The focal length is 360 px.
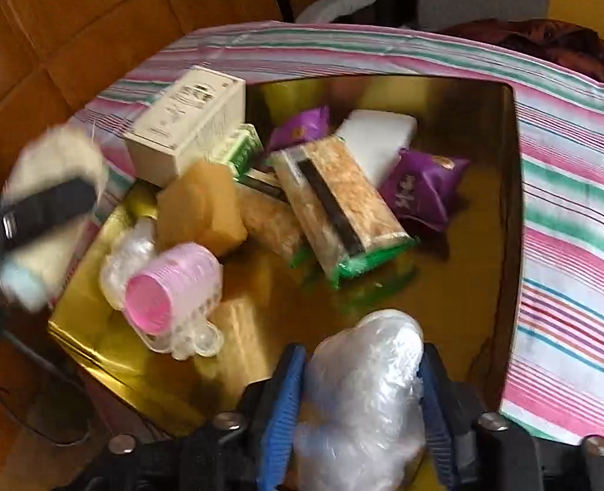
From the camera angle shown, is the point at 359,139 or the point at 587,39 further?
the point at 587,39

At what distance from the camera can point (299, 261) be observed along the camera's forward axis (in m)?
0.225

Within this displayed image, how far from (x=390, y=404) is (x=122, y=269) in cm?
21.9

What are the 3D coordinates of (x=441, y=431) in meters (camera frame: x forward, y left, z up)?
(0.075, -0.033, -0.046)

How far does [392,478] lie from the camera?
86mm

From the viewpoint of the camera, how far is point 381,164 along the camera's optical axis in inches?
9.71

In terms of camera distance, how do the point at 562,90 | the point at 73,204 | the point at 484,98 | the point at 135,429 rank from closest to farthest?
the point at 73,204
the point at 135,429
the point at 484,98
the point at 562,90

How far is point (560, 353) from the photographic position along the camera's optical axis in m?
0.150

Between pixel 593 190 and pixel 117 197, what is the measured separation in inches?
18.05

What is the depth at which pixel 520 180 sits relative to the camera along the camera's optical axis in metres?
0.161

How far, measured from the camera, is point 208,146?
0.885ft

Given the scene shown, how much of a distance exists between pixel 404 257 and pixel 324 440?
148 millimetres

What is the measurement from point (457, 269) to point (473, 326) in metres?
0.039

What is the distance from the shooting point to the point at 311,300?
0.220 m

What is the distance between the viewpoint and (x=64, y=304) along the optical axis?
8.80 inches

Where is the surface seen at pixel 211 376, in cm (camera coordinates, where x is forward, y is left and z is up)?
(21.0, 5.8, -8.0)

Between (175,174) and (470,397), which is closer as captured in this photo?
(470,397)

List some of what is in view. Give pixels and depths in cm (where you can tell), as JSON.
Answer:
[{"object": "sponge", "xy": [200, 213], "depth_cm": 22.4}, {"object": "tray", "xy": [509, 221]}, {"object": "white box", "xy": [185, 122], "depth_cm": 24.6}, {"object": "pink roller", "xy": [173, 287], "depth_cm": 17.4}, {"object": "long patterned pack", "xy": [344, 204], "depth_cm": 21.1}]
